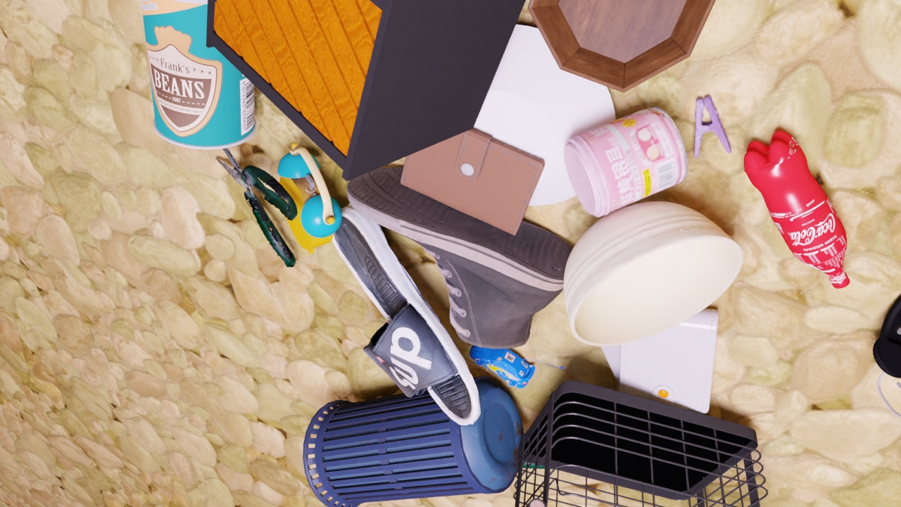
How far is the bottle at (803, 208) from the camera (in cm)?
50.9
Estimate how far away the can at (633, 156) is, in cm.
51.4
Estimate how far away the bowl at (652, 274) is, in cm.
55.2
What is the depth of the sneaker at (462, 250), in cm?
64.4
